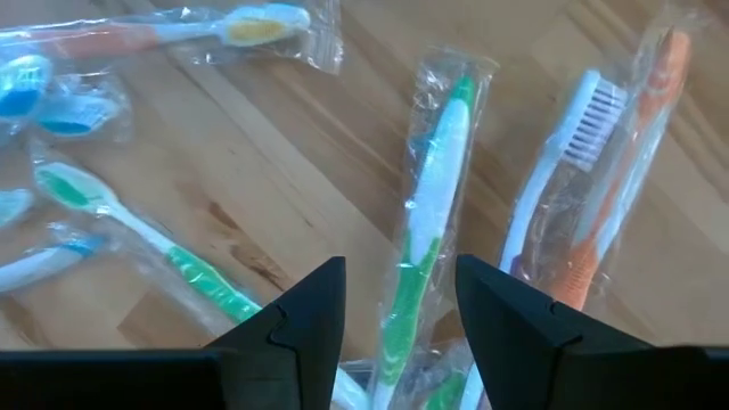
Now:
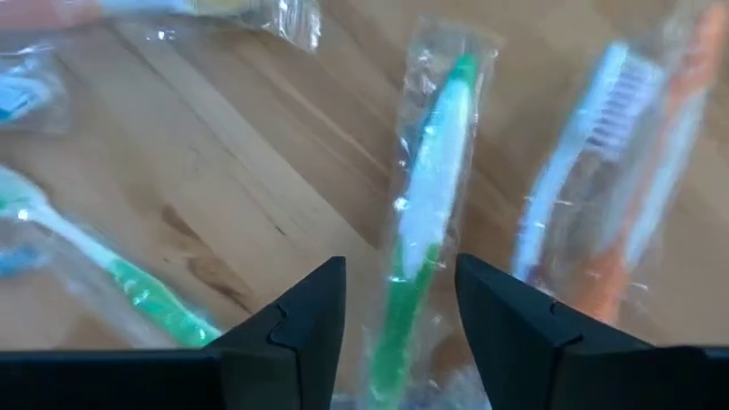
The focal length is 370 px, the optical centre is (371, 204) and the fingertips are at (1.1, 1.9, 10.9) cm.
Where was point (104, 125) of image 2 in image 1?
[161, 135]
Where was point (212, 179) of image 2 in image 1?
[250, 180]
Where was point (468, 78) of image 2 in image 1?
[467, 97]
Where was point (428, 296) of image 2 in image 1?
[431, 280]
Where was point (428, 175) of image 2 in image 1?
[433, 182]
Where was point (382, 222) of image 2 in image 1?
[394, 217]
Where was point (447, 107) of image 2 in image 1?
[449, 123]
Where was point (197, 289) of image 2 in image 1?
[240, 271]
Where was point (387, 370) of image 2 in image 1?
[397, 339]
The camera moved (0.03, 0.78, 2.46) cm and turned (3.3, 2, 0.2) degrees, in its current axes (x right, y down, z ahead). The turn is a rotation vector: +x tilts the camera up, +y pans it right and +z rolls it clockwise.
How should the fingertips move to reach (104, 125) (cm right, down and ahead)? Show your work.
In image 1: (161, 135)
Lens distortion: small
With the camera's turn undone = (161, 135) rotated by (-3.3, -2, -0.2) degrees = (145, 156)
Disparity in x = 145 - 104 = 41 px
Pixels from centre = 145 - 371 = -226 px
Depth = (focal length * move right - pixels from centre * move ahead) / disparity = (370 * 0.03 - (-226) * 2.46) / 41 = (11.1 - (-555.96)) / 41 = 567.06 / 41 = 13.8 cm
Right of the camera: about -10.1 cm
Down from the camera: about -3.0 cm
From the fingertips = (right, down, depth) - fingertips = (-10.1, -3.0, 13.8) - (1.1, 1.9, 10.9) = (-11.2, -4.9, 2.9) cm
Between the fingers? no
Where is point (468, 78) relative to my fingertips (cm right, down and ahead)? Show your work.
In image 1: (467, 97)
Lens distortion: small
With the camera's turn undone = (467, 97) rotated by (-3.3, -2, -0.2) degrees = (452, 120)
Disparity in y = 120 - 78 = 42 px
Pixels from centre = 120 - 204 = -84 px
Depth = (focal length * move down - pixels from centre * move ahead) / disparity = (370 * 0.78 - (-84) * 2.46) / 42 = (288.6 - (-206.64)) / 42 = 495.24 / 42 = 11.8 cm
Right of the camera = (x - centre x) * depth / focal length = (468 - 371) * 11.8 / 370 = 3.1 cm
Down from the camera = (y - centre y) * depth / focal length = (78 - 204) * 11.8 / 370 = -4.0 cm
From the fingertips = (right, down, depth) - fingertips = (3.1, -4.0, 11.8) - (1.1, 1.9, 10.9) = (2.0, -5.9, 0.9) cm
Between the fingers? no
